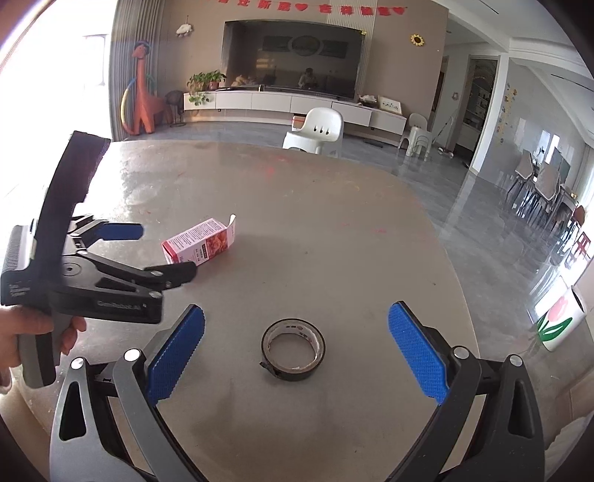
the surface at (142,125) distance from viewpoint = 2.1 m
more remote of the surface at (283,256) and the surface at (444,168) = The surface at (444,168)
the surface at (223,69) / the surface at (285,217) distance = 2.8 m
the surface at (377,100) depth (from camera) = 2.1 m
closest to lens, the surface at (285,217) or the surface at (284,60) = The surface at (285,217)
